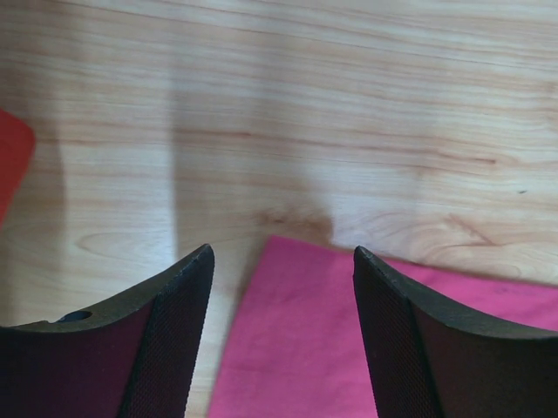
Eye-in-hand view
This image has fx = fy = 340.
the surface at (x=107, y=160) depth value	5.9 inches
farther from camera (the surface at (x=269, y=201) vs the surface at (x=520, y=333))	the surface at (x=269, y=201)
viewer distance to the surface at (x=268, y=384)	7.3 inches
more distant of the surface at (x=297, y=234) / the surface at (x=177, y=30)	the surface at (x=297, y=234)
